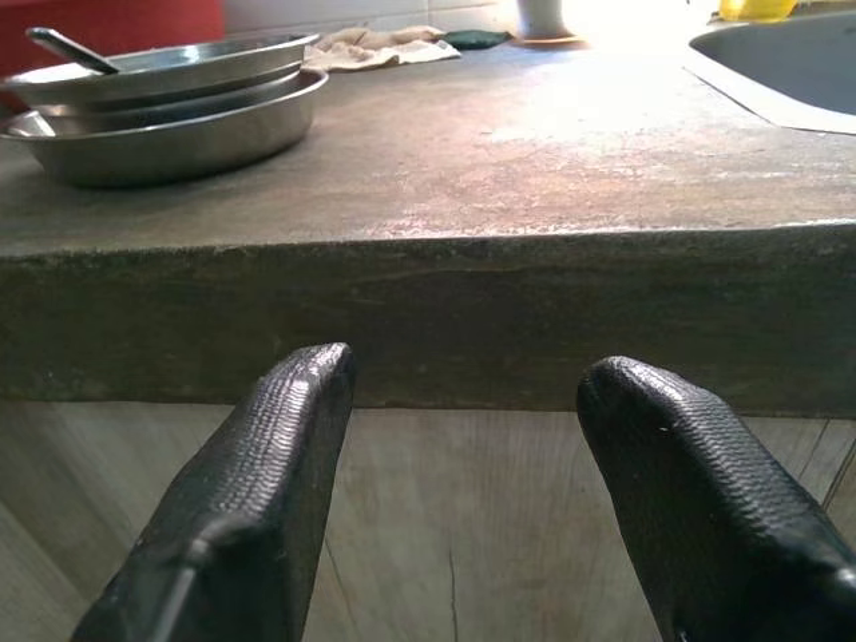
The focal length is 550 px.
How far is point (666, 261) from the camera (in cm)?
17.2
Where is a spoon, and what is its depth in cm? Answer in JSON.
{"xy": [58, 43], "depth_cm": 22.4}
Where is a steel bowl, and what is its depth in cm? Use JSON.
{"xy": [189, 72], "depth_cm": 23.8}
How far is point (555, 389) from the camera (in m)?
0.206
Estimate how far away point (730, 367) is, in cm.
19.0
